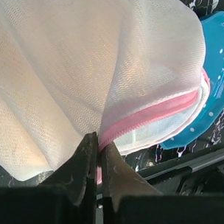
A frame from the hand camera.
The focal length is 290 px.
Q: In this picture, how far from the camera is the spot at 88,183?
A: Looks like 3.4 inches.
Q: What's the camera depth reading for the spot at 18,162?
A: It's about 8.0 inches away.
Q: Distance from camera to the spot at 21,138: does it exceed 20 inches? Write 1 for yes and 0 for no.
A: 0
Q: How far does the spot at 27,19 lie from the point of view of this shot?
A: Depth: 6.8 inches.
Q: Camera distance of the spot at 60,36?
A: Maybe 6.6 inches.
